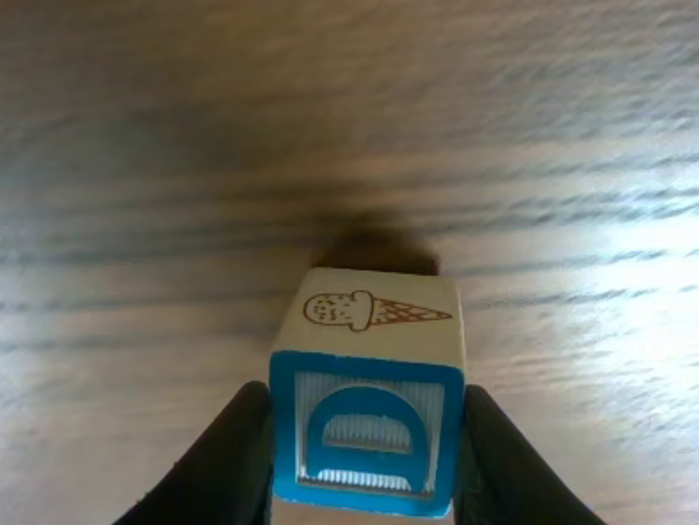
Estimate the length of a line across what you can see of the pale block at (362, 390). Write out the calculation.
Actual size ≈ 2.8 cm
Edges: (271, 383), (460, 399)
Size in the image = √((460 - 271)² + (399 - 383)²) = 190 px
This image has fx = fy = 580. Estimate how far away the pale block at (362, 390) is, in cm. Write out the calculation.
Depth = focal length × actual size / size in the image = 580 × 2.8 / 190 = 8.5 cm
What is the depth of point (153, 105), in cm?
10.0
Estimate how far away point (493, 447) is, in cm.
7.1
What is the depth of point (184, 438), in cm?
13.5
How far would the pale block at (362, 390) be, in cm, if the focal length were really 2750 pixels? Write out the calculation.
Depth = focal length × actual size / size in the image = 2750 × 2.8 / 190 = 40.5 cm
